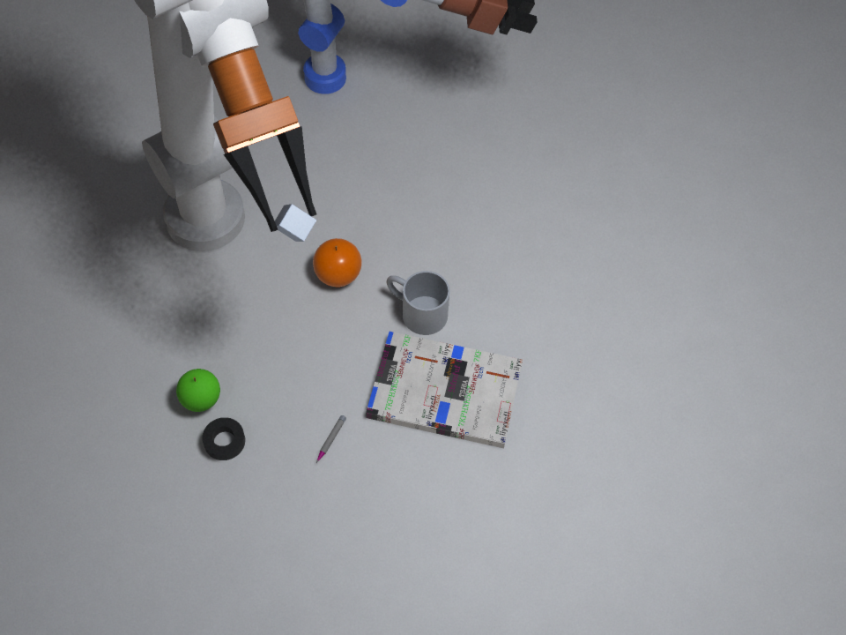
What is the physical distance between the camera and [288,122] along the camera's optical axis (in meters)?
1.449

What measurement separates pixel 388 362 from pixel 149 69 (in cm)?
76.1

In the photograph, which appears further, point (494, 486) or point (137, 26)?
point (137, 26)

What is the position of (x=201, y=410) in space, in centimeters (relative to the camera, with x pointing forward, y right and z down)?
(170.4, -33.3, 14.0)

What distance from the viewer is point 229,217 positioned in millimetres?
1873

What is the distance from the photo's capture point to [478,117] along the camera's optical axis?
6.696 feet

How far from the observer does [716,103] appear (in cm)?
207.1

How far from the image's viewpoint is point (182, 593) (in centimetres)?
158.6

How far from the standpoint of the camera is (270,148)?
1.994 metres

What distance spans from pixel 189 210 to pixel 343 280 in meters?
0.275

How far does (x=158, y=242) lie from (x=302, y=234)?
1.685 feet

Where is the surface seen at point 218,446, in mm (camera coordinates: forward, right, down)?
(1680, -302, 191)

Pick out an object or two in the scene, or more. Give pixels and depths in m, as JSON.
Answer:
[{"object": "block", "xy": [294, 222], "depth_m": 1.456}, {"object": "pen", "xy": [331, 437], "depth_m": 1.702}]

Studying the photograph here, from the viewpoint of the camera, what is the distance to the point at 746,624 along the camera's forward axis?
5.188 feet

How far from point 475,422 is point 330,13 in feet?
2.450

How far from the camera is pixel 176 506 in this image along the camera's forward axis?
5.415 ft

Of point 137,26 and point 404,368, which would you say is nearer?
point 404,368

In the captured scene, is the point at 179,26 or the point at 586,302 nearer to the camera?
the point at 179,26
